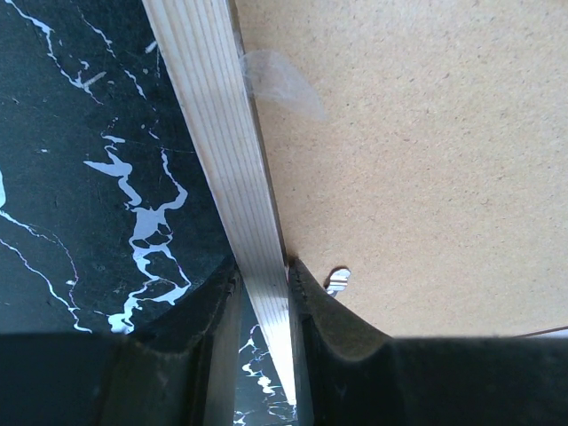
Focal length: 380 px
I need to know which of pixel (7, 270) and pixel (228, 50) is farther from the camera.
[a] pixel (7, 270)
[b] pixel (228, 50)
a

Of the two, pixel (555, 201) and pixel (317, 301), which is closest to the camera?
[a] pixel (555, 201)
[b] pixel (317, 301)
b

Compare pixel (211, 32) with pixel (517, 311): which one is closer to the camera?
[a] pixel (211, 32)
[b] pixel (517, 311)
a

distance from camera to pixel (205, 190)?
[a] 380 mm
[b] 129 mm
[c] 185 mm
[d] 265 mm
b

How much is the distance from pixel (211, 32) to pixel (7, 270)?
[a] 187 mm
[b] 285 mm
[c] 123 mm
c

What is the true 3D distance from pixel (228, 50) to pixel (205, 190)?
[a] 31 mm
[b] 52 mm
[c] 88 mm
b

